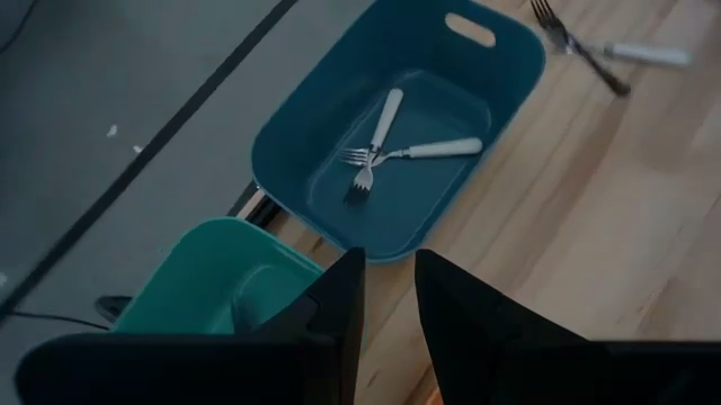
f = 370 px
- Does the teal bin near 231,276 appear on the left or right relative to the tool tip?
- left
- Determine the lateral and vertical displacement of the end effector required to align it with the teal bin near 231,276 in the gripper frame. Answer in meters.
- left by 0.154 m; down by 0.152 m
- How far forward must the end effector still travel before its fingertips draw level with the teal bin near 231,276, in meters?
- 0.250 m
